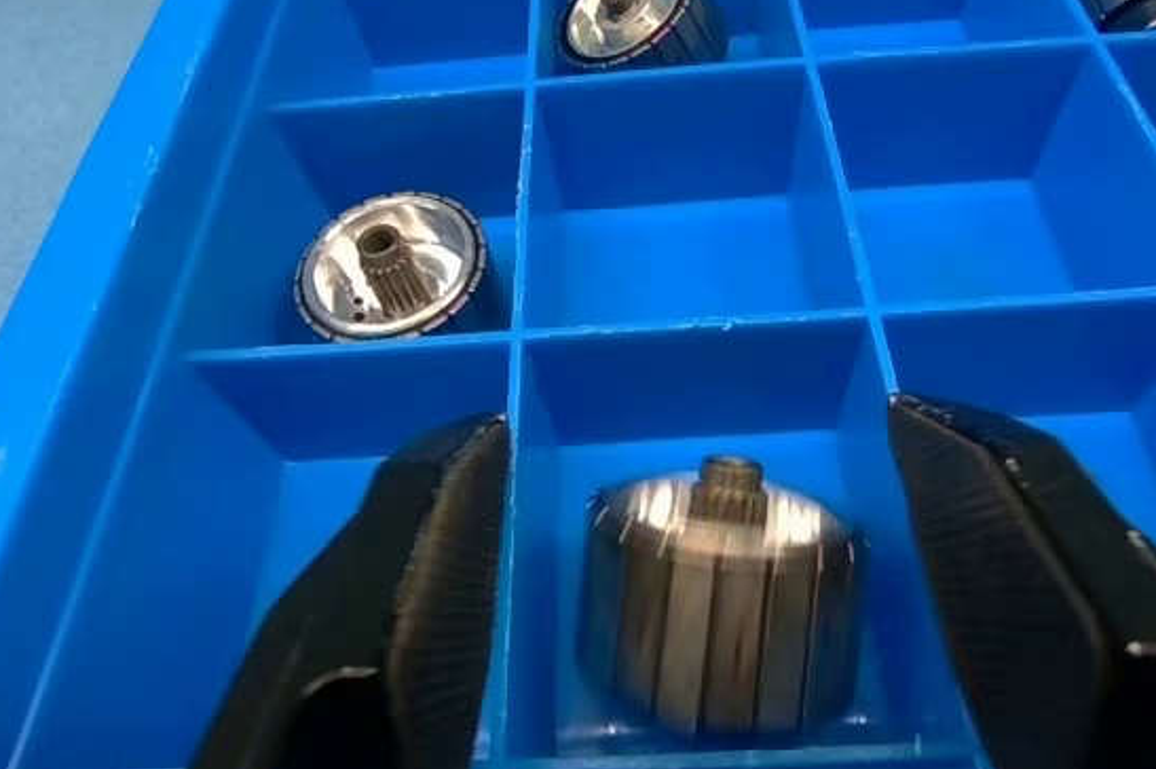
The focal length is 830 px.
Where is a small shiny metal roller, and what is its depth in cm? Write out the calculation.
Position in the image: (723, 596)
Edges: (713, 739), (732, 454)
Span in pixels = √((732 - 713)² + (739 - 454)²) = 286 px
Actual span ≈ 3.6 cm
Depth = focal length × actual span / span in pixels = 830 × 3.6 / 286 = 10.4 cm
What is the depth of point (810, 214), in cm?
15.5
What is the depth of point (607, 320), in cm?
16.3
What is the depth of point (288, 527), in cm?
14.3
